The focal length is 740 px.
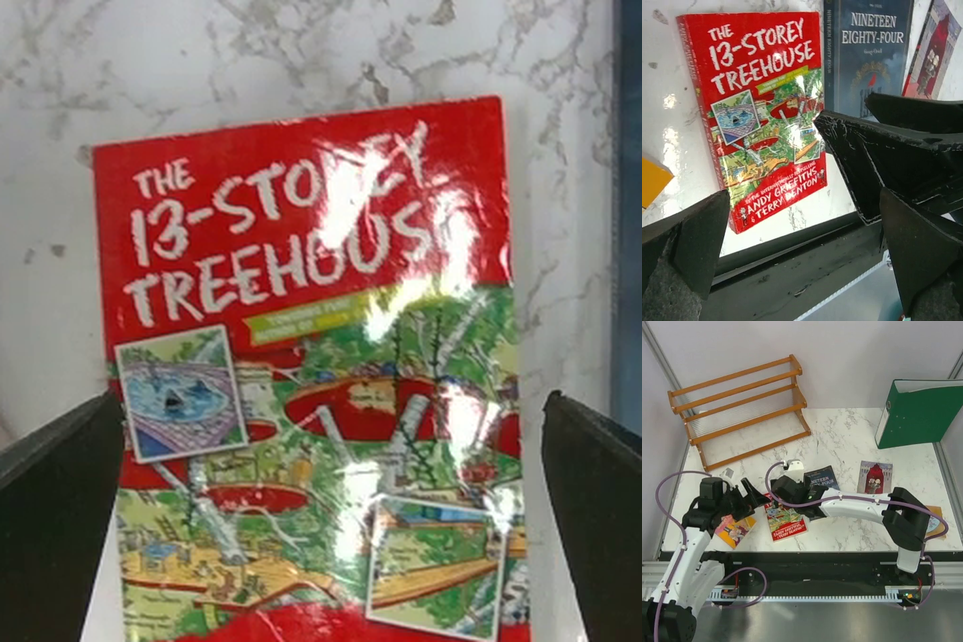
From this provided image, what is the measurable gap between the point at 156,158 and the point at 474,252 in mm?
102

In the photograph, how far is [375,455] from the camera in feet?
0.71

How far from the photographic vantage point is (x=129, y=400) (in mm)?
238

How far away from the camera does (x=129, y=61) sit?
0.25m

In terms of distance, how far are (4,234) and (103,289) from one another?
0.06 m

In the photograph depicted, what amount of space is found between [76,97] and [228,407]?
0.12m

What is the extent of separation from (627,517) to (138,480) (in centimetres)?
17.0

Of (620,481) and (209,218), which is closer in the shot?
(620,481)

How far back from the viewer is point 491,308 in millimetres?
207

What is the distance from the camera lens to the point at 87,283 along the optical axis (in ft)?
0.85

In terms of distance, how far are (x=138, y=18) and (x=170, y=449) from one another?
144 mm

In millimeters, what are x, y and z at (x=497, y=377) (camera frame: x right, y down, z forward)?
(50, 16, 208)

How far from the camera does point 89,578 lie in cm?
13.2

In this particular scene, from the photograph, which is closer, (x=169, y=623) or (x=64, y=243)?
(x=169, y=623)

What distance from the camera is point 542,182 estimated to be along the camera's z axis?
8.71 inches

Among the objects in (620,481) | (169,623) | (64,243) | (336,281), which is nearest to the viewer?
(620,481)

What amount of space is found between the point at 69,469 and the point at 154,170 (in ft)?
0.42

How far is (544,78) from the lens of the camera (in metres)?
0.22

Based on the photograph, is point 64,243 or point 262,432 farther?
point 64,243

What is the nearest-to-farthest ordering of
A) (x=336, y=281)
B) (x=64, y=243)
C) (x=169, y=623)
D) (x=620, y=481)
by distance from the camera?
(x=620, y=481)
(x=336, y=281)
(x=169, y=623)
(x=64, y=243)

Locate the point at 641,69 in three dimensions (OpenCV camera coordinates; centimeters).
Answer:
(8.9, -7.0, 20.1)

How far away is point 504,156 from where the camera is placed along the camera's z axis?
0.665 feet

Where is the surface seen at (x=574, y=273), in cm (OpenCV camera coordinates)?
(7.6, -1.4, 22.0)
